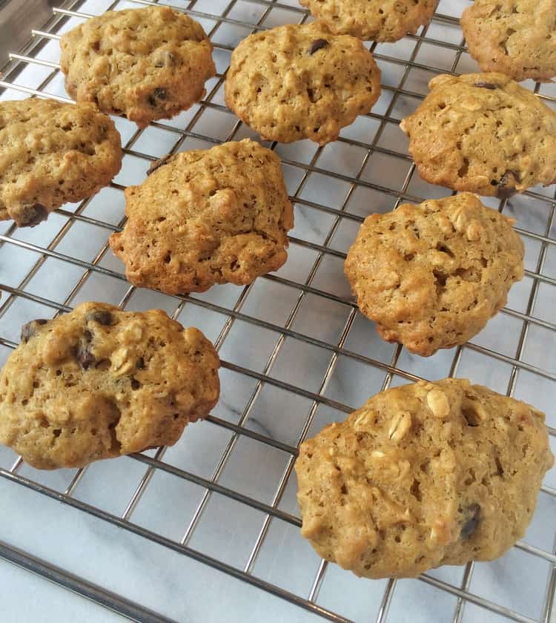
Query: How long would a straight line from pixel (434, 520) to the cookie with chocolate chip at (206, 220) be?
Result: 12.4 cm
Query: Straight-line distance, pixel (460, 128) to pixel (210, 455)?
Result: 14.6 cm
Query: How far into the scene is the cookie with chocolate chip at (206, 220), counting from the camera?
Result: 30.4 cm
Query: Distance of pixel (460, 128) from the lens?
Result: 32.2 cm
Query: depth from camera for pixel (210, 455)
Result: 30.7 cm
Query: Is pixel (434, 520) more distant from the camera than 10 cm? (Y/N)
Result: Y
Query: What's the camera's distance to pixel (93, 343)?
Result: 28.0 cm
